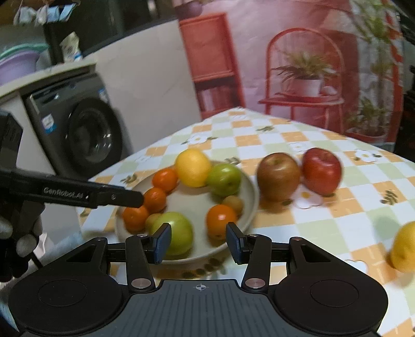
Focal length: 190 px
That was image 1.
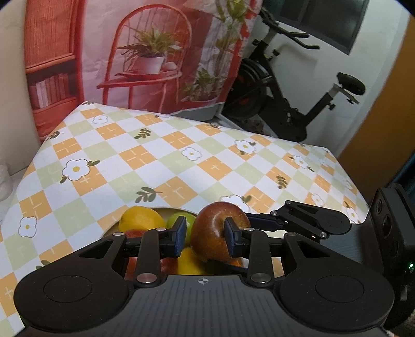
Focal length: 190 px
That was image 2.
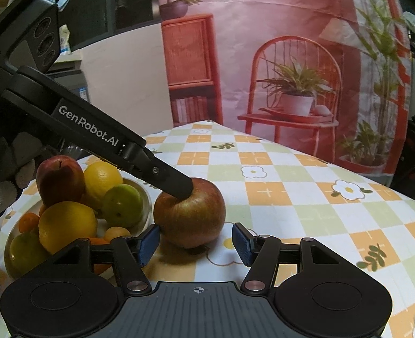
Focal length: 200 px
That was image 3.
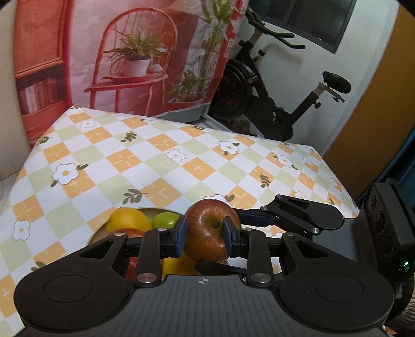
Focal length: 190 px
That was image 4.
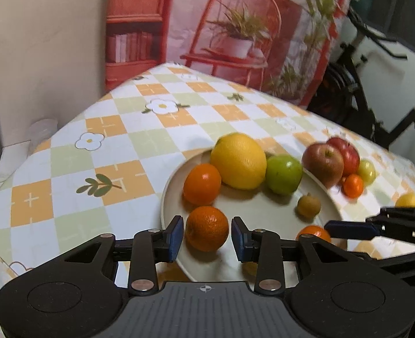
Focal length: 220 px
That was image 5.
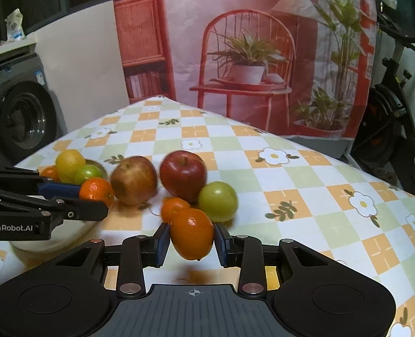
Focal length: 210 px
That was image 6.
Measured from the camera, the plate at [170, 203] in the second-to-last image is 19.3cm away.
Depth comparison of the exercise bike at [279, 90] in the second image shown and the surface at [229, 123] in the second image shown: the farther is the surface at [229, 123] in the second image shown.
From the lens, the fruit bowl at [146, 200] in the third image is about 21.0cm away.
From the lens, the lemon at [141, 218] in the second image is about 21.5cm away.
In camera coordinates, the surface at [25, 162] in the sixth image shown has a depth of 36.9cm.
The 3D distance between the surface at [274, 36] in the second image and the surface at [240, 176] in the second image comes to 120.8cm.
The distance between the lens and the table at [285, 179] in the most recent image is 31.0cm.
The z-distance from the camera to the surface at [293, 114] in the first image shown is 80.9cm.
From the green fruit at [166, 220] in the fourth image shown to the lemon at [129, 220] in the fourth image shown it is 5.2cm.
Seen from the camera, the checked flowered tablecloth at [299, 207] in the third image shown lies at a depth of 22.3cm.
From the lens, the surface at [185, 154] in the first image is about 29.3cm away.
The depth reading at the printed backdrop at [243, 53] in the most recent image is 76.1cm.
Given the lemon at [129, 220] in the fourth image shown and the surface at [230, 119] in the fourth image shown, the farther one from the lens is the surface at [230, 119] in the fourth image shown.
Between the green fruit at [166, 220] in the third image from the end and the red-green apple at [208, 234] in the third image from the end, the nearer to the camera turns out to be the red-green apple.
